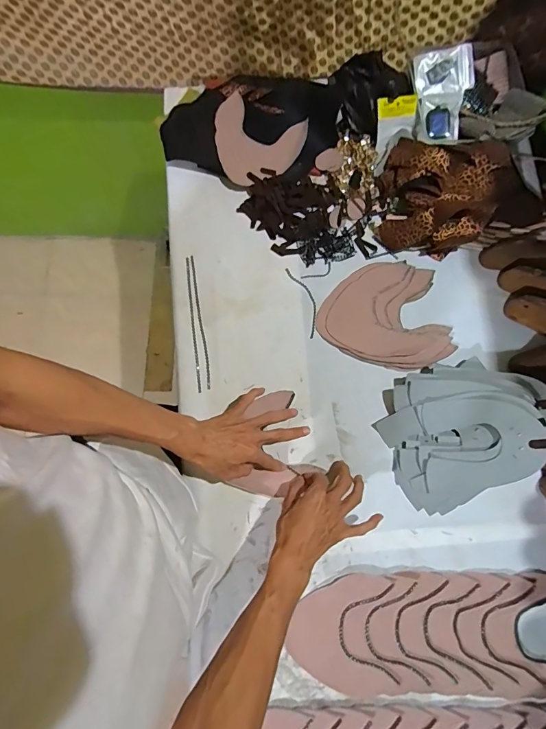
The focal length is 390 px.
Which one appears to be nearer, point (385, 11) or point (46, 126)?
point (385, 11)

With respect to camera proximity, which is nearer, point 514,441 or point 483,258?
point 514,441

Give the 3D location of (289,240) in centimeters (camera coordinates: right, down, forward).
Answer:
(3.0, -22.2, 69.5)

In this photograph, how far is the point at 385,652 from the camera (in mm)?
572

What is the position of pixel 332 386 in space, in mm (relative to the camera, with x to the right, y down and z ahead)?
(100, 36, 651)

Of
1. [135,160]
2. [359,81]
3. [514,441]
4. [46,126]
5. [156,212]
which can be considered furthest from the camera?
[156,212]

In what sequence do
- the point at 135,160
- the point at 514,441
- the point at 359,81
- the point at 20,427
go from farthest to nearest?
1. the point at 135,160
2. the point at 359,81
3. the point at 514,441
4. the point at 20,427

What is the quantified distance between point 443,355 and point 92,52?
92.3 cm

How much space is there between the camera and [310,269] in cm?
69.0

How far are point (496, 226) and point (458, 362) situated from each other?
24.3 centimetres

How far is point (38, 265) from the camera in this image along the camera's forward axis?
157.2cm

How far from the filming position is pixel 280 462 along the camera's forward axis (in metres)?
0.620

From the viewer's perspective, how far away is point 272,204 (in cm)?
68.3

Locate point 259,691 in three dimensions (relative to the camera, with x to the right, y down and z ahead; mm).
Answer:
(-13, 312, 370)

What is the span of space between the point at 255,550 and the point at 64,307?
1.280m

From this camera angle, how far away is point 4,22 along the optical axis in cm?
74.4

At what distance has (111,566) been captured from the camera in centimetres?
30.1

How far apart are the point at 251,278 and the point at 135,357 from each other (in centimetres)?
105.4

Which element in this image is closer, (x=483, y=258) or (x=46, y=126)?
(x=483, y=258)

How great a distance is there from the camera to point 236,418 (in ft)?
1.857

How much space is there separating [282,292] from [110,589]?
0.511m

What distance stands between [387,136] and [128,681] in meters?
0.793

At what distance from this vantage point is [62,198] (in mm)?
1308
